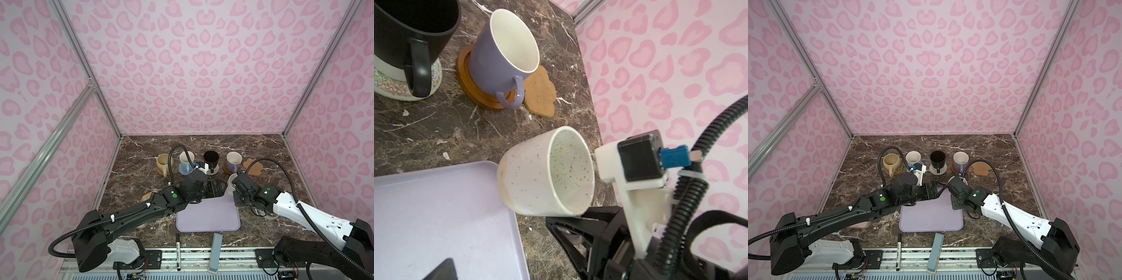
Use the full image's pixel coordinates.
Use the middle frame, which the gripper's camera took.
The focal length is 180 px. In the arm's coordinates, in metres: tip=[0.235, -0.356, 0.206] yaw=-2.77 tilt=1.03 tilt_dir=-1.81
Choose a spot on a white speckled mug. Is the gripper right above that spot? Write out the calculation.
White speckled mug: at (536, 176)
Going straight down, the gripper lands at: (431, 247)
Gap right in the image ~ 0.042 m
Gap up in the image ~ 0.063 m
Image right, in the arm's axes = (cos(yaw), sin(yaw)) = (cos(-2.77), sin(-2.77)) = (-0.932, -0.363)
Image up, in the arm's axes = (-sin(yaw), cos(yaw)) = (0.363, -0.932)
Move = gap right * image right + gap up * image up = 0.042 * (-0.932, -0.363) + 0.063 * (0.363, -0.932) = (-0.016, -0.074) m
Goal = tip + move = (0.235, -0.356) + (-0.016, -0.074) = (0.219, -0.430) m
Distance to move = sqrt((-0.016)**2 + (-0.074)**2) = 0.076 m
Lined up (within 0.02 m)? 0.076 >= 0.02, so no
